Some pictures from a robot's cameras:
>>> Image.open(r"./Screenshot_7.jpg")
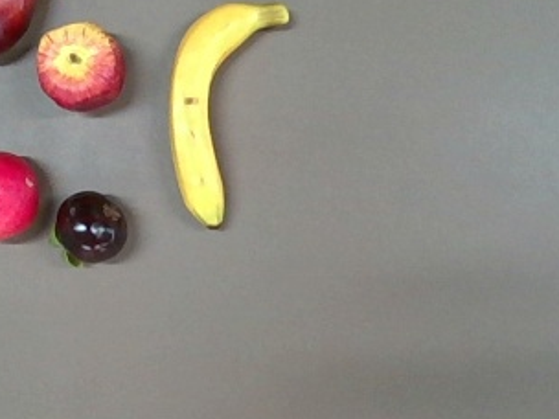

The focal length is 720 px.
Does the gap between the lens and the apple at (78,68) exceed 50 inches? no
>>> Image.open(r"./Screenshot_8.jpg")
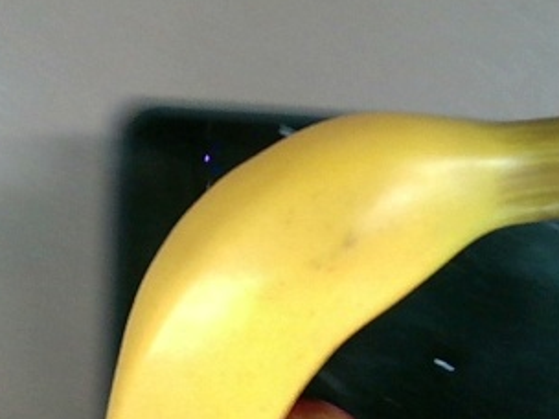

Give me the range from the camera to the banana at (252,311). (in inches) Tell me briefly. Looks like 4.9 inches.
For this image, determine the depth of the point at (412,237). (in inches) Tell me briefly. Close to 5.0 inches.
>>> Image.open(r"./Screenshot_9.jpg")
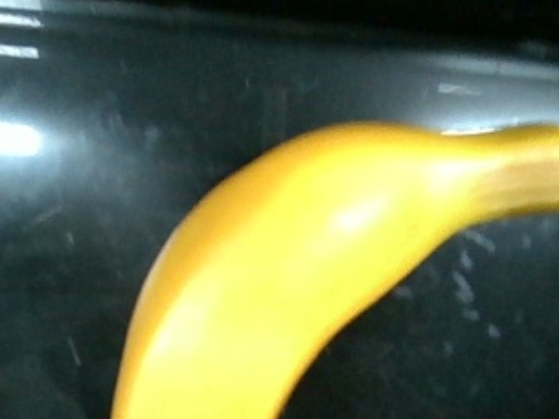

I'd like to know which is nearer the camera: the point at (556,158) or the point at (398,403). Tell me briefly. Looks like the point at (556,158).
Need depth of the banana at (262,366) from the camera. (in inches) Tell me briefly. I'd say 5.2 inches.
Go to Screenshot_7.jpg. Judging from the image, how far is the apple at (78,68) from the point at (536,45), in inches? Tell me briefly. ~15.0 inches
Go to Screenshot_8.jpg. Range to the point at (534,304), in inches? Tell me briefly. Depth: 14.5 inches.
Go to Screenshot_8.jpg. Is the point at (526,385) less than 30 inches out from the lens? yes
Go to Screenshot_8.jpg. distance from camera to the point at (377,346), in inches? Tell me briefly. That's 14.4 inches.
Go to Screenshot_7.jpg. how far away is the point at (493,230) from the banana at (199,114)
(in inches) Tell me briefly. It comes to 10.8 inches.
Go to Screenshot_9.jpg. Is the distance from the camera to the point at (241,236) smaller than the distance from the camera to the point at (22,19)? yes
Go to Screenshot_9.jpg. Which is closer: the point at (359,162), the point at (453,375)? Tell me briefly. The point at (359,162) is nearer the lens.
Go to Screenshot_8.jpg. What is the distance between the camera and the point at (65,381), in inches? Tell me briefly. Its depth is about 14.1 inches.
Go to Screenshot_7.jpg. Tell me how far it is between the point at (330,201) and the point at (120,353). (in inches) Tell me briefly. Best guess: 9.1 inches.
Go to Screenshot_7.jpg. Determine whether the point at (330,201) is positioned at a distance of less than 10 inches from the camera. no
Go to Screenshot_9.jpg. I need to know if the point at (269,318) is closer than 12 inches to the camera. yes
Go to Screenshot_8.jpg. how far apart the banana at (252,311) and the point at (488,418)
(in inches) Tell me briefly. Somewhere around 11.4 inches.
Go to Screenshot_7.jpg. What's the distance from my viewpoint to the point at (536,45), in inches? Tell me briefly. Depth: 25.1 inches.
